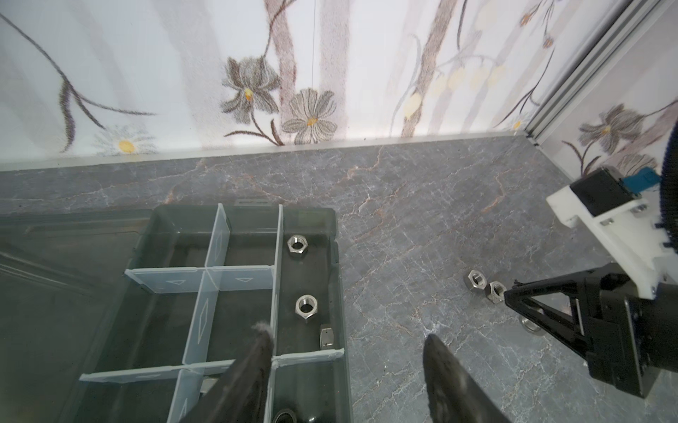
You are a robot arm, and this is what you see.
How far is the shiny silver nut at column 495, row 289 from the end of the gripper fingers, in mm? approximately 303mm
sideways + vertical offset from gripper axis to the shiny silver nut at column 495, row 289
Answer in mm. right by 201mm; down by 145mm
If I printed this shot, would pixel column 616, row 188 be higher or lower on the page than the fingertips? higher
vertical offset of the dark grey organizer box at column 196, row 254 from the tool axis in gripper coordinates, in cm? down by 7.9cm
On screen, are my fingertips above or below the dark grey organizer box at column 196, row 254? below
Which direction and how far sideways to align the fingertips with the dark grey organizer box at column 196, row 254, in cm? left by 17.0cm
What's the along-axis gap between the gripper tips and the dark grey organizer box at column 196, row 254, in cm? approximately 15.8cm
